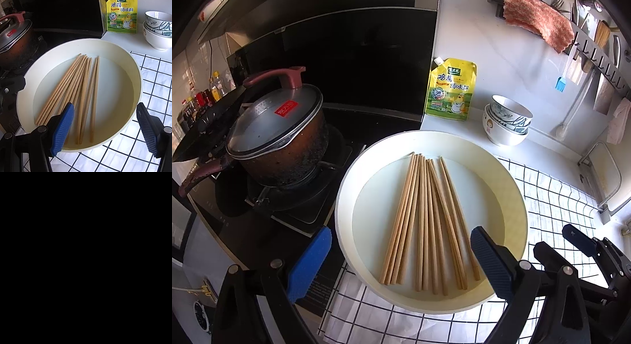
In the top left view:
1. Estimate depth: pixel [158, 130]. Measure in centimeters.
6.7 cm
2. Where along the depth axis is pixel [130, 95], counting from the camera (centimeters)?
26.1 cm
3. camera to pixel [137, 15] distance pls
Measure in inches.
14.9 in
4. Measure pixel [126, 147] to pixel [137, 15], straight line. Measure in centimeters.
44.2 cm
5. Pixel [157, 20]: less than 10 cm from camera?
No
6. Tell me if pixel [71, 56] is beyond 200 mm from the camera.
Yes
